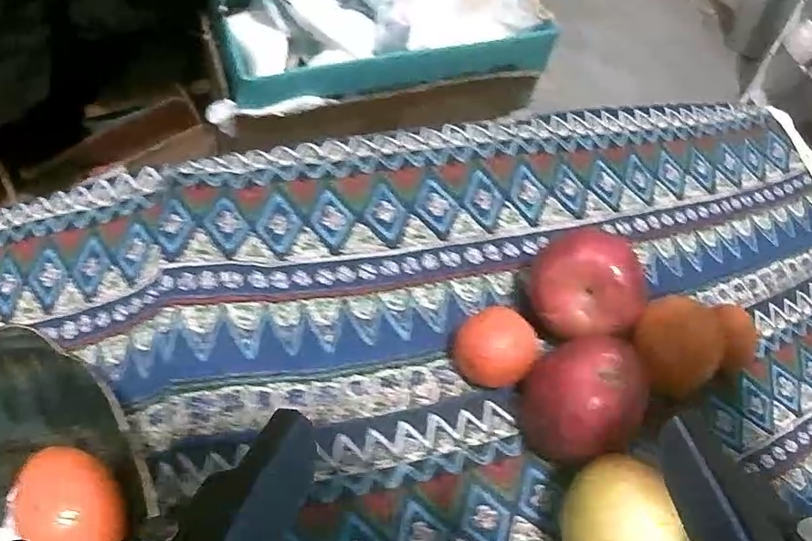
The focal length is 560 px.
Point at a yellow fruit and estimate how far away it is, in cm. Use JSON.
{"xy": [623, 531], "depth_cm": 23.0}
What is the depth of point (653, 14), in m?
1.43
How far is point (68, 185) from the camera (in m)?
0.62
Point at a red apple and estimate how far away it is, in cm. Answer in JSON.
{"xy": [587, 283], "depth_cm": 32.2}
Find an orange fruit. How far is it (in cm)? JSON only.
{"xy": [496, 350], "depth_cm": 30.3}
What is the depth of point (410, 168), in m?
0.39
